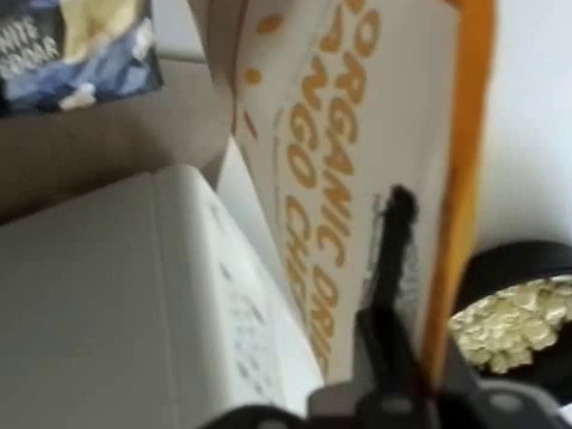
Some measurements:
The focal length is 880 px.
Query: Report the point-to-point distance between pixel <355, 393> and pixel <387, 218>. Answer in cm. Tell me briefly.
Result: I'd say 3.1 cm.
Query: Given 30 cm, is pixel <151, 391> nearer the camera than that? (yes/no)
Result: no
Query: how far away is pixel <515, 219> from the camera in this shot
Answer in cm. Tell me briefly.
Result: It's 60.9 cm away.
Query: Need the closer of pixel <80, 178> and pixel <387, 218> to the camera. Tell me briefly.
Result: I'd say pixel <387, 218>.
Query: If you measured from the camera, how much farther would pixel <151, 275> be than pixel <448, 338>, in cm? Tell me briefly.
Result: About 30.1 cm further away.
